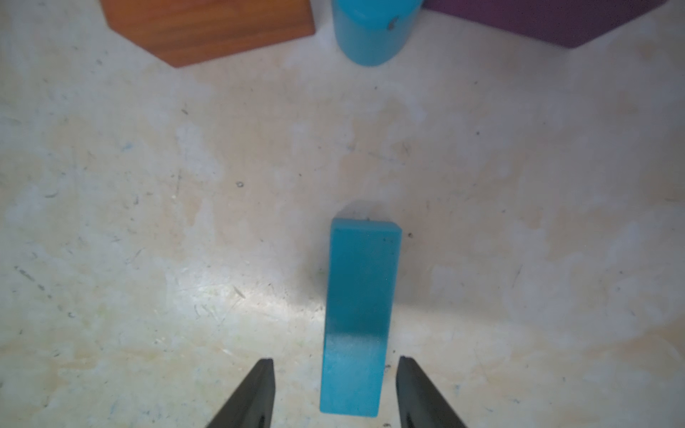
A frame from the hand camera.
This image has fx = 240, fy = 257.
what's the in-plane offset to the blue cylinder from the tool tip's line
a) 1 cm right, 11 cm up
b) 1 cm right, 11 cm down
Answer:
a
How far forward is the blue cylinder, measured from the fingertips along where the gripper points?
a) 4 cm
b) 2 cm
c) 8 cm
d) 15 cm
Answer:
b
